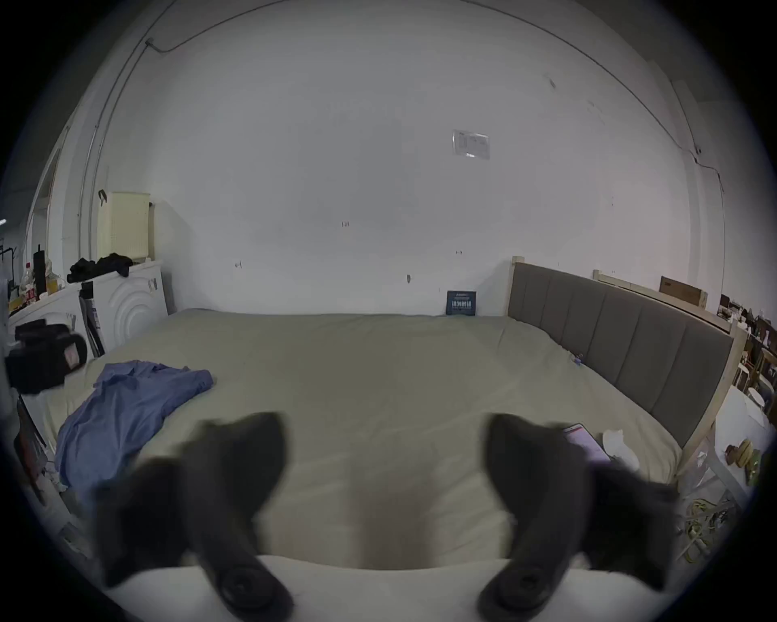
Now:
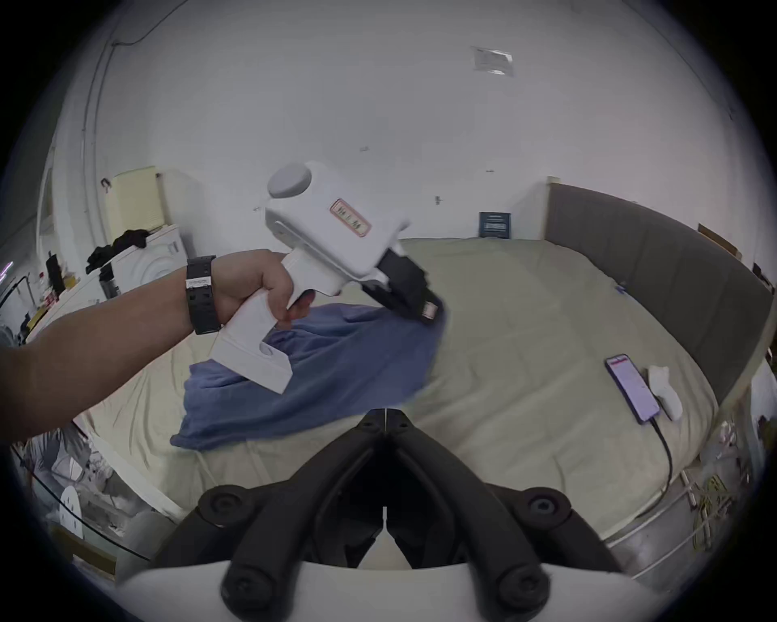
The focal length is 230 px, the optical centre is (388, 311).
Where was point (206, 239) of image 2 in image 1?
[184, 283]
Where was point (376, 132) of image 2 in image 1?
[358, 208]
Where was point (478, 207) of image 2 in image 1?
[446, 285]
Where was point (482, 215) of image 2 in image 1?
[449, 294]
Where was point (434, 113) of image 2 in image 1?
[413, 195]
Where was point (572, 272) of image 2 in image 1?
[531, 348]
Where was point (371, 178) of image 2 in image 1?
[348, 252]
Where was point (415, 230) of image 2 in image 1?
[386, 305]
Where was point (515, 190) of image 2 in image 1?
[482, 270]
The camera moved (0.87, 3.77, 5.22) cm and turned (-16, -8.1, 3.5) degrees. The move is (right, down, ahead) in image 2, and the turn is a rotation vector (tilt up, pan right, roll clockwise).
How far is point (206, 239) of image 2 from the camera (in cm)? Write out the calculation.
Same point in image 1: (184, 283)
Lens distortion: too large to triangulate
Depth ≈ 117.1 cm
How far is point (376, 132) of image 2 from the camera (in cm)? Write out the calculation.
Same point in image 1: (358, 208)
Lens distortion: too large to triangulate
Depth ≈ 87.2 cm
